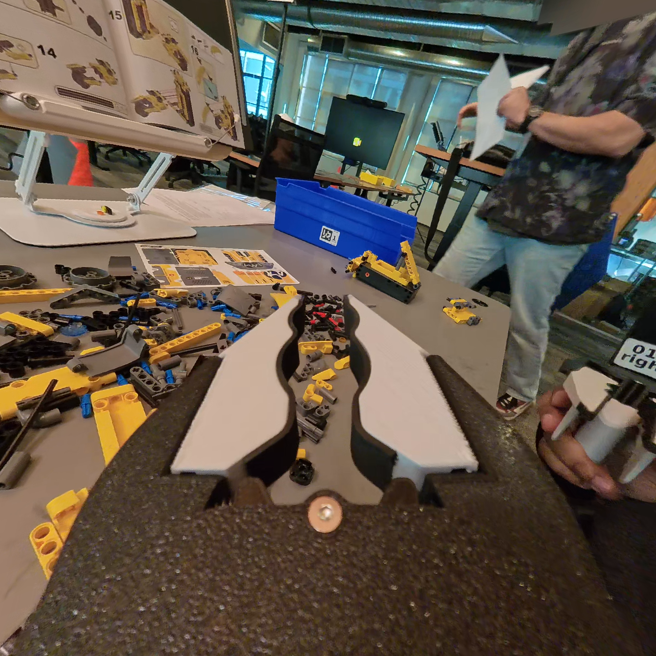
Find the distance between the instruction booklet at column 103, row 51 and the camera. It's about 29.8 cm away.
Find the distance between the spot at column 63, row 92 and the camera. It's about 27.5 cm away.
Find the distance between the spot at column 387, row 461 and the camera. It's about 6.8 cm away.
